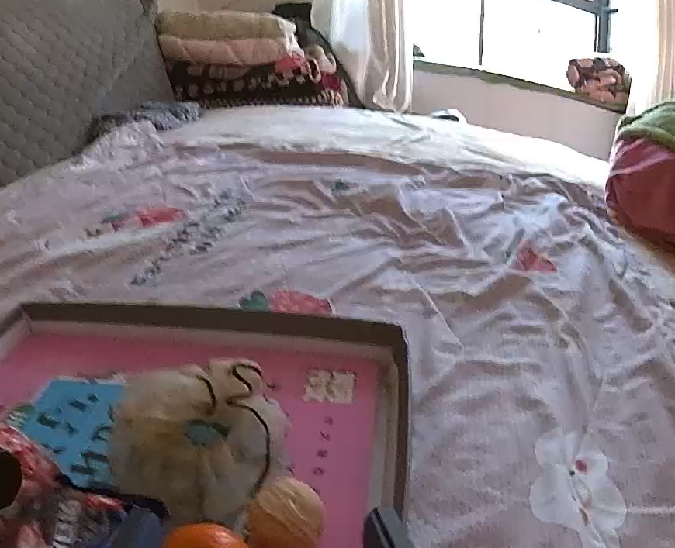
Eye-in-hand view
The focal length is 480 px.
Prompt: Compared with the spot at pixel column 199, row 239, is the spot at pixel column 180, row 12 closer to the camera? (yes/no)
Response: no

Prompt: Is the gap between the camera and the spot at pixel column 289, row 93 smaller than 0.8 m? (yes/no)
Response: no

Prompt: Estimate the distance that separates the spot at pixel column 114, row 65 and the spot at pixel column 105, row 215. Reply in plain English.
Response: The spot at pixel column 105, row 215 lies at a distance from the spot at pixel column 114, row 65 of about 1.06 m.

Prompt: How much is the distance from the spot at pixel column 199, row 239 to the spot at pixel column 289, row 93? Reply in plain English.
Response: The spot at pixel column 289, row 93 lies at a distance from the spot at pixel column 199, row 239 of about 1.46 m.

Prompt: Is the spot at pixel column 292, row 125 less than 0.6 m away from where the picture was taken? (yes/no)
Response: no

